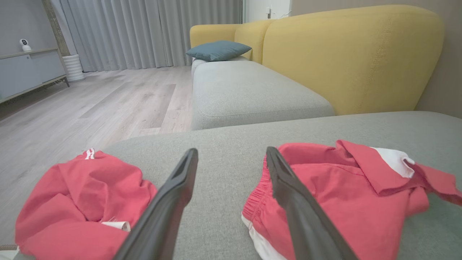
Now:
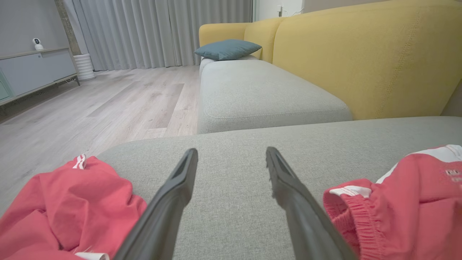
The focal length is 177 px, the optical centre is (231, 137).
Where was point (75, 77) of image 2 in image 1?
[65, 78]
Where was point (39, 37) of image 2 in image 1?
[26, 38]
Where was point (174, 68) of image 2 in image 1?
[165, 69]
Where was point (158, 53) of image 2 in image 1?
[149, 53]
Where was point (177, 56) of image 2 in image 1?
[168, 56]
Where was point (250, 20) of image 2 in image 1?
[240, 21]
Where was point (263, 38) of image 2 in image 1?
[253, 40]
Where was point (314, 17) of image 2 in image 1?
[300, 21]
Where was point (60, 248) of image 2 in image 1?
[87, 220]
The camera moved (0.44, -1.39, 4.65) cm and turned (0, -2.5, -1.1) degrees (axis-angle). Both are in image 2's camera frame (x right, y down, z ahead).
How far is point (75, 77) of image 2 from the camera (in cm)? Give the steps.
Same point in image 1: (65, 78)
Lens distortion: too large to triangulate
Estimated depth ≈ 232.2 cm
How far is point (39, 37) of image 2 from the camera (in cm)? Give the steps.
Same point in image 1: (26, 38)
Lens distortion: too large to triangulate
Estimated depth ≈ 207.0 cm
